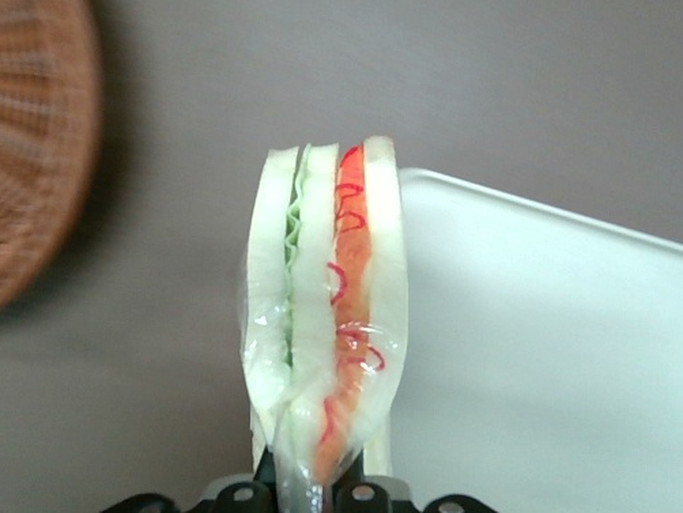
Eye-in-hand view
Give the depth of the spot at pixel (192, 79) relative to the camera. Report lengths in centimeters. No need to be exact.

About 32 cm.

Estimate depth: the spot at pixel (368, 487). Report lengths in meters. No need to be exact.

Around 0.12 m.

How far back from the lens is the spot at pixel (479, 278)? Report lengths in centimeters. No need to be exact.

Roughly 32 cm.

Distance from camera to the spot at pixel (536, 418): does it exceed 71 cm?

No.

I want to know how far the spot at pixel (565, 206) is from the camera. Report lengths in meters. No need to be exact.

Roughly 0.31 m from the viewpoint.

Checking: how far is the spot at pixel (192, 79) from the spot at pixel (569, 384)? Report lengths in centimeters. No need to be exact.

They're about 30 cm apart.

